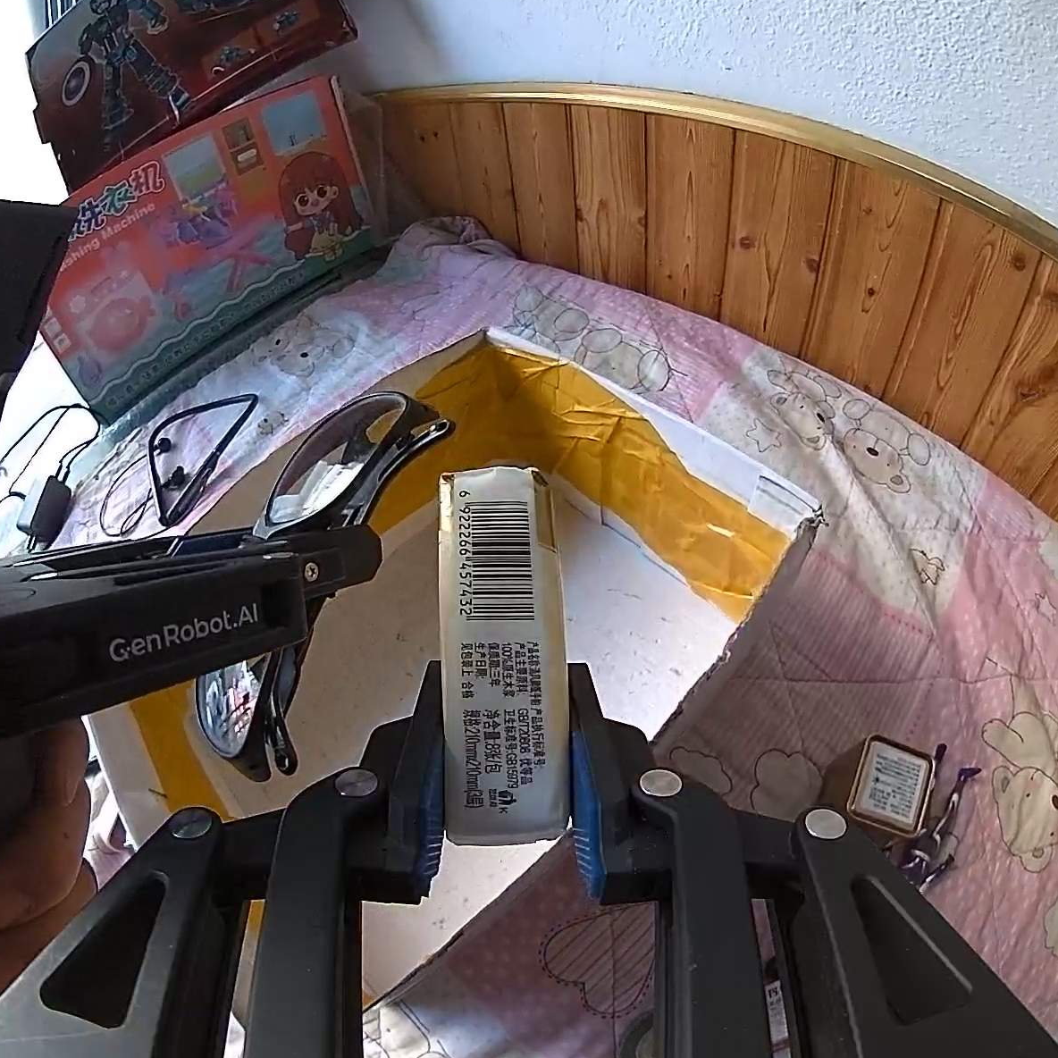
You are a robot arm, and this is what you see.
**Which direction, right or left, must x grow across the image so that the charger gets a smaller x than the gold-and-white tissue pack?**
Right.

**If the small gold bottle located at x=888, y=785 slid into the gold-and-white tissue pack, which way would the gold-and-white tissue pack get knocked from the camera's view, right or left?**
Left.

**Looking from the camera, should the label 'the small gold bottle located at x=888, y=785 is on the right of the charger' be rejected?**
No.

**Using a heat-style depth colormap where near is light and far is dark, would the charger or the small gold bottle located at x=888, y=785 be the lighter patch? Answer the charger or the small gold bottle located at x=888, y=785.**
The small gold bottle.

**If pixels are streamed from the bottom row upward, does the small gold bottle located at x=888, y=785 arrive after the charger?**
No.

